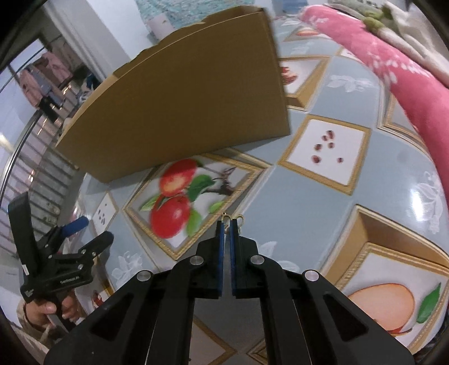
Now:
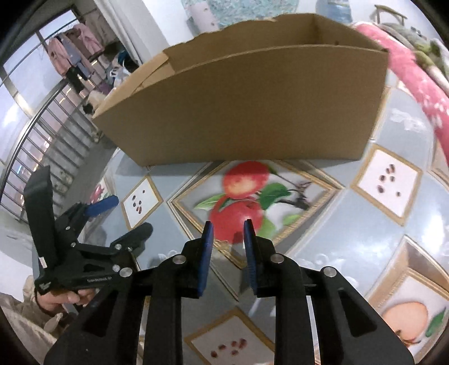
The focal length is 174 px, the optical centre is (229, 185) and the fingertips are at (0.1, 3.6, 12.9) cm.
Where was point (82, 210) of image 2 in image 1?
[58, 230]
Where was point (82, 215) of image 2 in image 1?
[58, 234]
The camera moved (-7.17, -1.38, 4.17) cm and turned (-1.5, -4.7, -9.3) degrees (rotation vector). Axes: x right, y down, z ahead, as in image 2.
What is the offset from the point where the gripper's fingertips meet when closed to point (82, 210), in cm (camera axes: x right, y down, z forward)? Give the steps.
Same point in image 1: (58, 230)
Lens distortion: too large to triangulate
Depth by eye ~ 14.8 cm
Right of the camera ~ -17.4 cm
Down from the camera ~ 2.9 cm
From the fingertips = (right, down, depth) - fingertips = (-17.4, 2.9, 14.8) - (0.1, 3.6, 12.9) = (-17.5, -0.7, 1.9) cm
Would closing now pinch that exact spot? no
